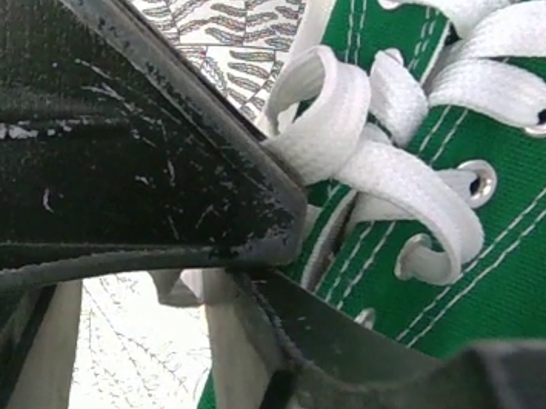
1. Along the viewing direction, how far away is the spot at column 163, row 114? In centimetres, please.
9.5
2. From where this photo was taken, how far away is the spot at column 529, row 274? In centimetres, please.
13.3
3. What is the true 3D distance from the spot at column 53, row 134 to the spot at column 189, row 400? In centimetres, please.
14.5
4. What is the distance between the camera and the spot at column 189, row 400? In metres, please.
0.215
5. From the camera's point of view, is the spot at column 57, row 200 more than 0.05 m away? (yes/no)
yes
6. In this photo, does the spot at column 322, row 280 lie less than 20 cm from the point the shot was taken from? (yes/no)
yes
